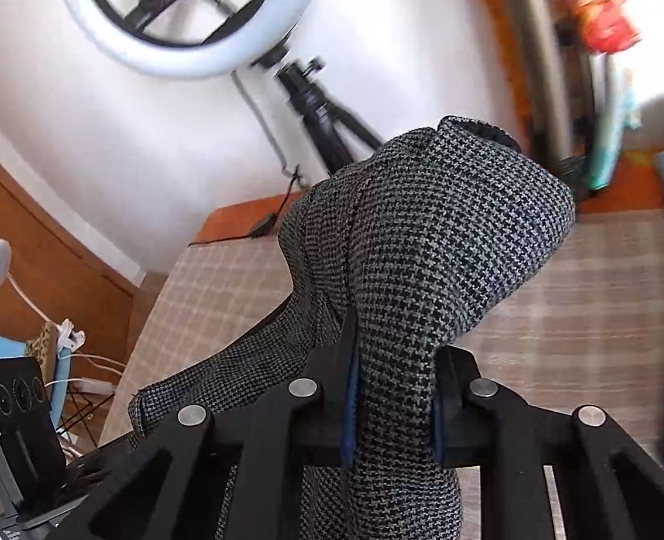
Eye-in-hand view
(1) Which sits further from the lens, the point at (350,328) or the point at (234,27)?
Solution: The point at (234,27)
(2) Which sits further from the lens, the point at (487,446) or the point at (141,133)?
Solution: The point at (141,133)
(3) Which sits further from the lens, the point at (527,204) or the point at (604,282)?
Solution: The point at (604,282)
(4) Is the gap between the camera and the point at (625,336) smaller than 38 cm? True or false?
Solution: True
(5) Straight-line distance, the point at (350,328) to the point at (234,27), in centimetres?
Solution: Approximately 22.5 cm
